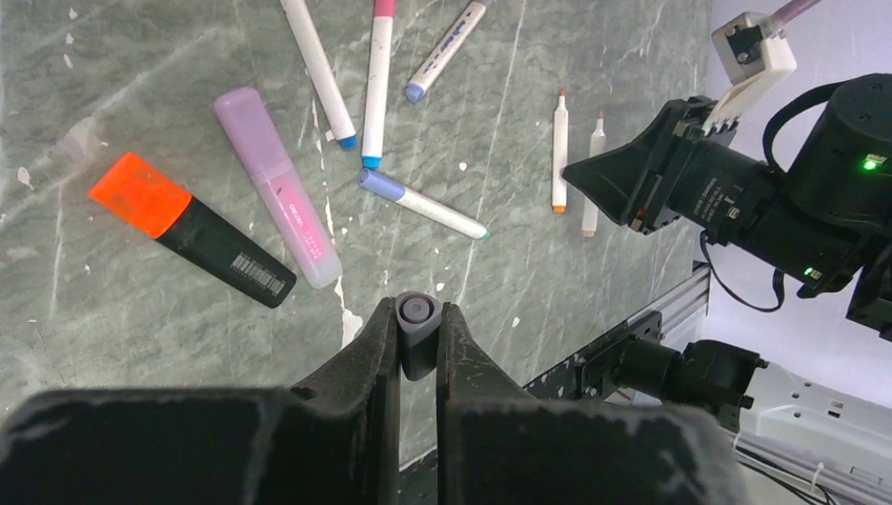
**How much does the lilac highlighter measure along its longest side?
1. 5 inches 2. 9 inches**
1

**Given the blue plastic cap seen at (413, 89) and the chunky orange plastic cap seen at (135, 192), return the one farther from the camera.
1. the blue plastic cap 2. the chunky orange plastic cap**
1

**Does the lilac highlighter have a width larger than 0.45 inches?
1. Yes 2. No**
1

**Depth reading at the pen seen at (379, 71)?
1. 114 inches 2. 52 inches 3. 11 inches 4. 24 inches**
3

